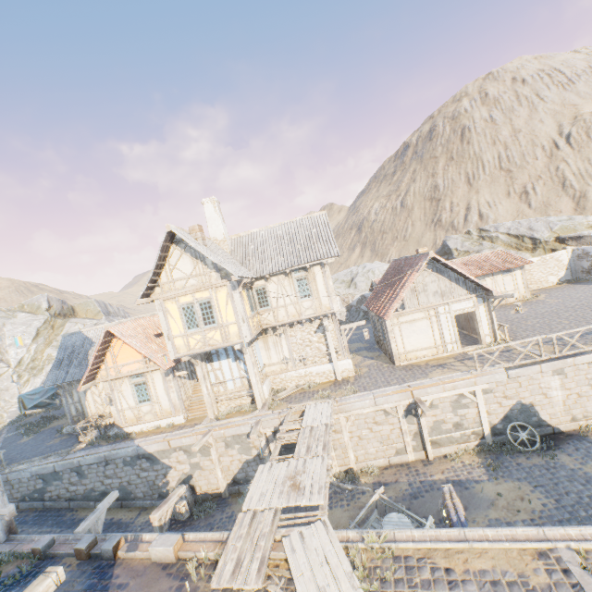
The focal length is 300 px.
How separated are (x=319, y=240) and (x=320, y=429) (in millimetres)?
10237

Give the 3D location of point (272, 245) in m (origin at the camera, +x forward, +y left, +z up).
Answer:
(17.91, 1.43, 3.05)

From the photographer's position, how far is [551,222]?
31328 millimetres

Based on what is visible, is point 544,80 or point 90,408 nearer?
point 90,408

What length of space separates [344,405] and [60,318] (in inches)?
1713

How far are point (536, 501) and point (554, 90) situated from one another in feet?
292

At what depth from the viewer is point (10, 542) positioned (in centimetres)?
997

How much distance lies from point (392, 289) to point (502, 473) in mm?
10409

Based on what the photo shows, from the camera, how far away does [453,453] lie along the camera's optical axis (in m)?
13.6

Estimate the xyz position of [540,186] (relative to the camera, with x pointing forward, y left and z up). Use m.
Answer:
(50.00, -41.33, 18.52)

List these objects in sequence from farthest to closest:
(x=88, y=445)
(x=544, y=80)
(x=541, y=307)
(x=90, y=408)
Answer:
(x=544, y=80)
(x=541, y=307)
(x=90, y=408)
(x=88, y=445)

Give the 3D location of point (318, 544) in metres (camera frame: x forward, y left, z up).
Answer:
(6.88, -0.53, -5.77)

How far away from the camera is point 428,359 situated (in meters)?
17.2

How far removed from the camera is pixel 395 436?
14.1 meters

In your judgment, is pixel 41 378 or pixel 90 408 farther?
pixel 41 378

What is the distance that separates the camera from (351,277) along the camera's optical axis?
39875mm

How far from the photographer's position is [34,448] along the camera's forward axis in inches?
727

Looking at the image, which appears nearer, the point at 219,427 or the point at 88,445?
the point at 219,427

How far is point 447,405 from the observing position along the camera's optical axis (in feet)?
45.3

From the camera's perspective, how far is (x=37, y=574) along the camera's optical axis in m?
8.31

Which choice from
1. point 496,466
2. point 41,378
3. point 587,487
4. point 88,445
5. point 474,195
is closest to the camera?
point 587,487

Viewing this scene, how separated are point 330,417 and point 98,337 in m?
17.7

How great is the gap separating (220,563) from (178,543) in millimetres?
1635
